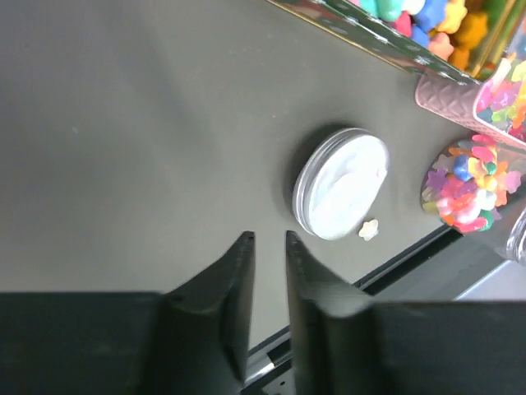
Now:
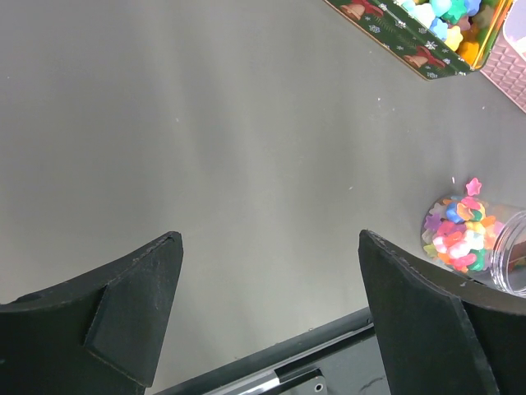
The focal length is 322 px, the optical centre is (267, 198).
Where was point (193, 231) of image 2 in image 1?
[144, 267]
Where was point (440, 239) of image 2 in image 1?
[445, 200]
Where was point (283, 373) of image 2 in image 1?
[276, 358]
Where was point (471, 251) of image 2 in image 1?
[480, 213]
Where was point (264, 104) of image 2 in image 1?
[211, 74]
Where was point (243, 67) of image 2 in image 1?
[166, 18]
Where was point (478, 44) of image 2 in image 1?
out of view
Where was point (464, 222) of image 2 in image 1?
[475, 179]
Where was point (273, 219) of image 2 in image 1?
[247, 224]
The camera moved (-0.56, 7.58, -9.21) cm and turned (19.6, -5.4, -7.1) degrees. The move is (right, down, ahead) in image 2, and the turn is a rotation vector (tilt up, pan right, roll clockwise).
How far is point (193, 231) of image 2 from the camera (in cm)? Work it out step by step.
In image 1: (144, 267)
Lens distortion: small
Corrected for the turn = (144, 267) rotated by (-19.6, 5.4, 7.1) degrees = (148, 375)
Disparity in y = 375 - 231 = 144 px
Pixels from centre = 375 - 198 = 177 px
Depth = (focal length · move down - pixels from centre · move ahead) / disparity = (322 · 7.58 - 177 · (-9.21)) / 144 = (2440.76 - (-1630.17)) / 144 = 4070.93 / 144 = 28.3 cm
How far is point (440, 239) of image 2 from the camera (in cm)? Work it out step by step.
In image 1: (445, 200)
Lens distortion: small
Corrected for the turn = (445, 200) rotated by (-19.6, 5.4, 7.1) degrees = (494, 347)
Disparity in y = 347 - 239 = 108 px
Pixels from centre = 347 - 198 = 149 px
Depth = (focal length · move down - pixels from centre · move ahead) / disparity = (322 · 7.58 - 149 · (-9.21)) / 108 = (2440.76 - (-1372.29)) / 108 = 3813.05 / 108 = 35.3 cm
